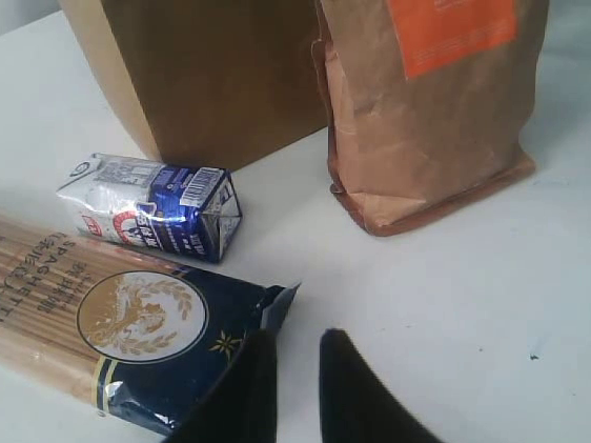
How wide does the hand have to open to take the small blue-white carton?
roughly 2 inches
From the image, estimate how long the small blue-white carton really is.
roughly 4 inches
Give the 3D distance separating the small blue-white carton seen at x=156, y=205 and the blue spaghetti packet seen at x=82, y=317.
roughly 3 inches
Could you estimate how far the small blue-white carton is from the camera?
roughly 12 inches
